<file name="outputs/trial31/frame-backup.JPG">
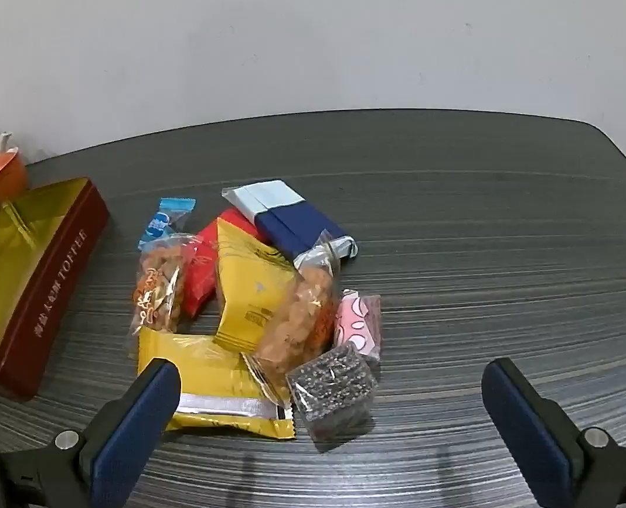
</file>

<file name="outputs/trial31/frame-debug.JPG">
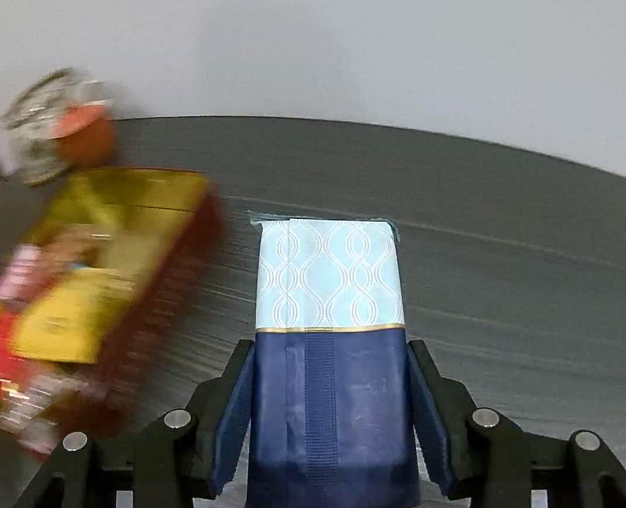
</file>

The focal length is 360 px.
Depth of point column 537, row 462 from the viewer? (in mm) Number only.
59

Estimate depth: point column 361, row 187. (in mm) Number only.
316

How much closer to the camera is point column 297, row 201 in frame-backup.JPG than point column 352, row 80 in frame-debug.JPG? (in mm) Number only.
54

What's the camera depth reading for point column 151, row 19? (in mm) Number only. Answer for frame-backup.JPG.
364

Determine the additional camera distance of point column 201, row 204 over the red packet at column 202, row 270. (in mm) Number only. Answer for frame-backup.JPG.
82

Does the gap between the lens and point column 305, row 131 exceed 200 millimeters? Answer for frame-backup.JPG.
Yes

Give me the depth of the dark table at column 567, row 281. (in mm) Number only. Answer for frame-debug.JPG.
227

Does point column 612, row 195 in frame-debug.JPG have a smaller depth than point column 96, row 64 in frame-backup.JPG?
Yes

